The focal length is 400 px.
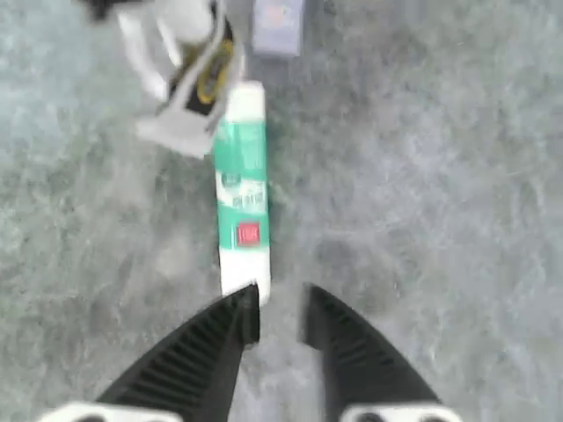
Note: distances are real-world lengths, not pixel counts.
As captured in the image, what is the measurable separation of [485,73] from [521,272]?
9.2 cm

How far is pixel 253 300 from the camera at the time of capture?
11.6 centimetres

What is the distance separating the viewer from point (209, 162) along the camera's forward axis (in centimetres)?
16.4

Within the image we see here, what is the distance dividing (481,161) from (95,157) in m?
0.166

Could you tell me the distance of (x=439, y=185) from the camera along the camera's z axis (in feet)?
0.586

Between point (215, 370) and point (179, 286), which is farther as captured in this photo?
point (179, 286)

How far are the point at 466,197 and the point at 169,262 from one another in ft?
0.444

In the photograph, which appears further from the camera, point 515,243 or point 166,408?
point 515,243

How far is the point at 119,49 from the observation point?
154 mm

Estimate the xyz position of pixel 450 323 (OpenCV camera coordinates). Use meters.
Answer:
(0.076, 0.053, 0.188)

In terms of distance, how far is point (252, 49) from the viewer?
0.158 metres

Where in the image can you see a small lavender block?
(277,23)

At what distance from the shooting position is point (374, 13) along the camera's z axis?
0.532ft

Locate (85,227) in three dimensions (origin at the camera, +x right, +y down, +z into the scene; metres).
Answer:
(-0.085, 0.007, 0.165)

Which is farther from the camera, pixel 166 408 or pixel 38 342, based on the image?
pixel 38 342

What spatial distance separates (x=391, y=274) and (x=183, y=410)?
4.89 inches

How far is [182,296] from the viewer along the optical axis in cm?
17.7

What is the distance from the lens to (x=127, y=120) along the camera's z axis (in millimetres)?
158
